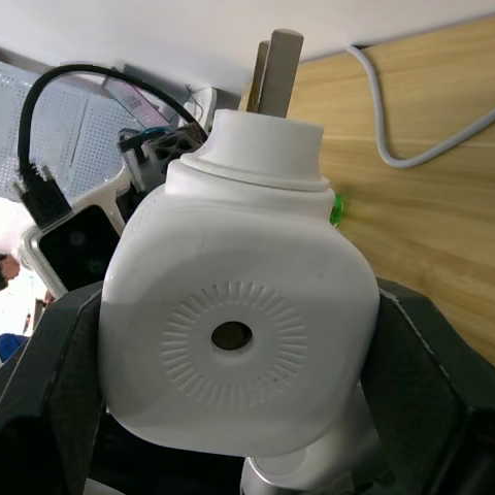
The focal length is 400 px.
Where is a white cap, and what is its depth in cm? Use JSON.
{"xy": [252, 149], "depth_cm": 7.9}
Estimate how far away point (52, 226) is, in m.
0.195
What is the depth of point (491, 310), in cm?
27.0
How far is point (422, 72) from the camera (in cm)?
36.9
